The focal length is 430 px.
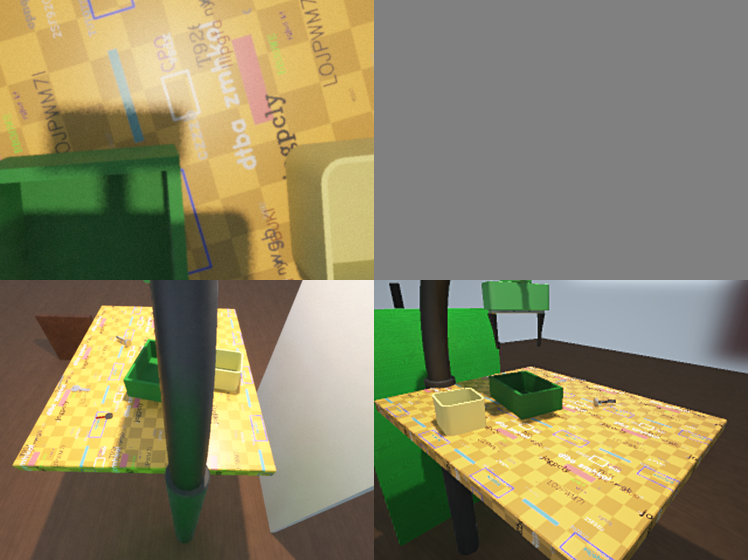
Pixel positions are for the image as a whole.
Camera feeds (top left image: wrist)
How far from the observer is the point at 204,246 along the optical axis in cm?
31.4

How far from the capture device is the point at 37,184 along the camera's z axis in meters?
0.30

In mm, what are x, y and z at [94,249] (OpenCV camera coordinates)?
(-66, 78, 304)

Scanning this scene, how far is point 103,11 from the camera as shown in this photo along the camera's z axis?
11.41 inches

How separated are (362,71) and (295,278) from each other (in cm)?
15.6

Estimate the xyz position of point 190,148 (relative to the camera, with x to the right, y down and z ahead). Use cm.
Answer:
(0.2, 0.6, 30.5)

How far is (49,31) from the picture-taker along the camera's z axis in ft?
0.95

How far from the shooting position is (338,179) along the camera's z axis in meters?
0.31

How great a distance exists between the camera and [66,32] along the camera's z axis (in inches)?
11.39

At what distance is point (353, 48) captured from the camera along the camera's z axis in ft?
1.01

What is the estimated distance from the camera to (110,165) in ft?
0.80
